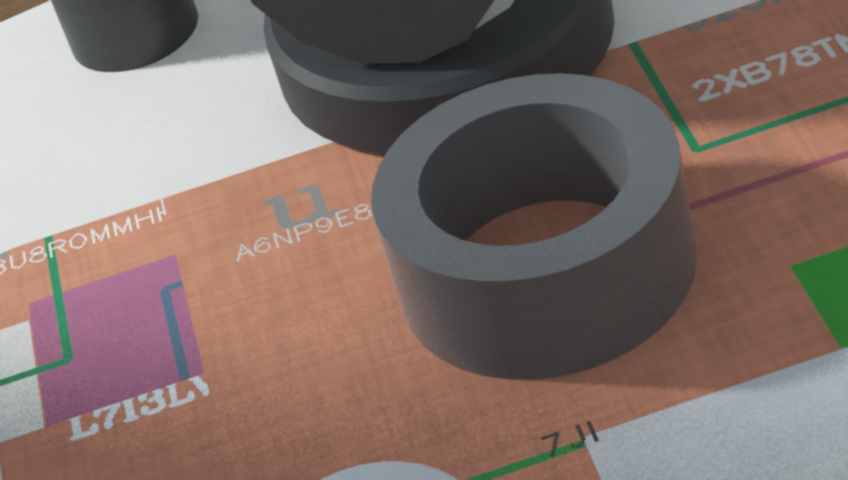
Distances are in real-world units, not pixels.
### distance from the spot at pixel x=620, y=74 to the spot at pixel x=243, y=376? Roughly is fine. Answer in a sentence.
Between the spot at pixel x=620, y=74 and the spot at pixel x=243, y=376, the distance is 8 inches.

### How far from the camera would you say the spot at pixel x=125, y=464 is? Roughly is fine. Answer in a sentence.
The camera is separated from the spot at pixel x=125, y=464 by 28 inches.

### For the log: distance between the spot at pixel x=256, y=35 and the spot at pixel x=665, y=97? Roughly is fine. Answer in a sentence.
Measured point to point, the spot at pixel x=256, y=35 and the spot at pixel x=665, y=97 are 8 inches apart.

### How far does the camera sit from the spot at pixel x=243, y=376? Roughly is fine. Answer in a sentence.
The image puts the spot at pixel x=243, y=376 at a depth of 29 inches.

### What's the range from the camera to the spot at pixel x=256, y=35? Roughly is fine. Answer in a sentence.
The camera's distance to the spot at pixel x=256, y=35 comes out to 35 inches.

